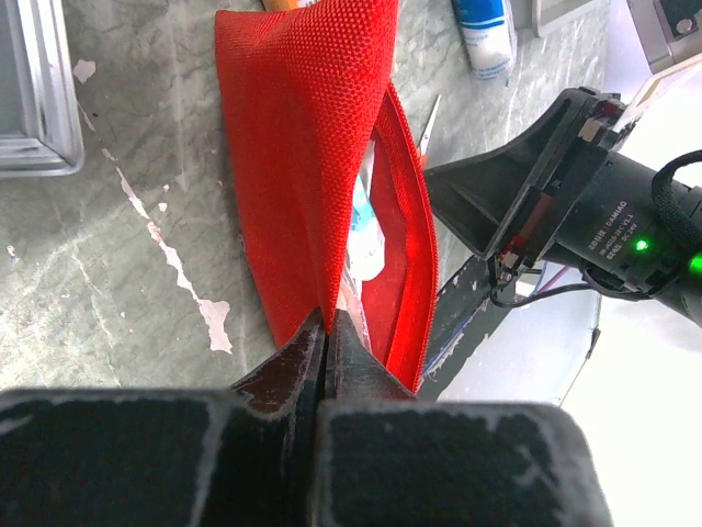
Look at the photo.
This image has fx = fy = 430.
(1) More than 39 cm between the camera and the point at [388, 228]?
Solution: No
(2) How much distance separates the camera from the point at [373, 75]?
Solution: Roughly 11.3 cm
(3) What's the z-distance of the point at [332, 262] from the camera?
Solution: Roughly 12.5 cm
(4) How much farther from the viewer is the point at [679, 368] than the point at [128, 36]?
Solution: Roughly 68.0 cm
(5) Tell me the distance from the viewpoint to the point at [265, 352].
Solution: Roughly 26.3 cm
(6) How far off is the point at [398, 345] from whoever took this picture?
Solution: Roughly 19.3 cm
